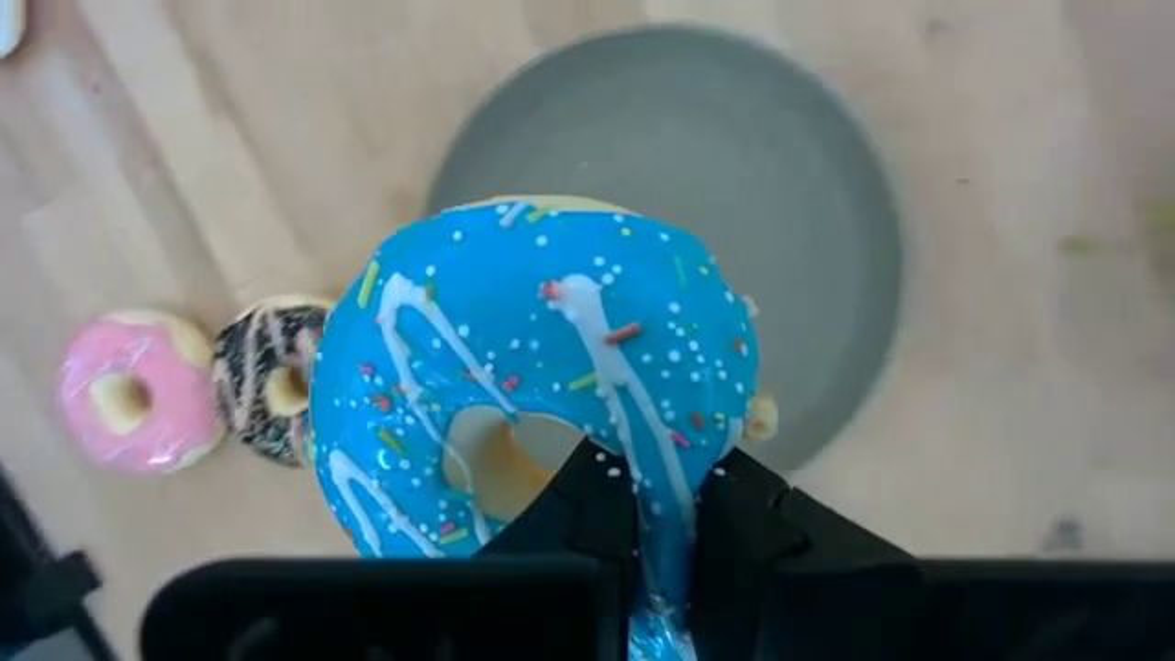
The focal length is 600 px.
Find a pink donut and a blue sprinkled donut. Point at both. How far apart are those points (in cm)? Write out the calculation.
Pink donut: at (136, 369), depth ≈ 28.0 cm
Blue sprinkled donut: at (548, 305), depth ≈ 8.1 cm
Offset in the image plane ≈ 21.1 cm
Depth offset = 28.0 - 8.1 = 19.9 cm
Straight-line distance = √(offset in the image plane² + depth offset²) = √(21.1² + 19.9²) = 29.0 cm
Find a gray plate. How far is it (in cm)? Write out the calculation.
Position in the image: (663, 120)
Edges: (524, 71), (889, 343)
Span in pixels = √((889 - 524)² + (343 - 71)²) = 455 px
Physical span ≈ 19.2 cm
Depth = focal length · physical span / span in pixels = 600 · 19.2 / 455 = 25.3 cm
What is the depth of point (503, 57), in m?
0.258
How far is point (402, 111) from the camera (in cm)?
26.8
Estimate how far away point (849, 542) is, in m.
0.061
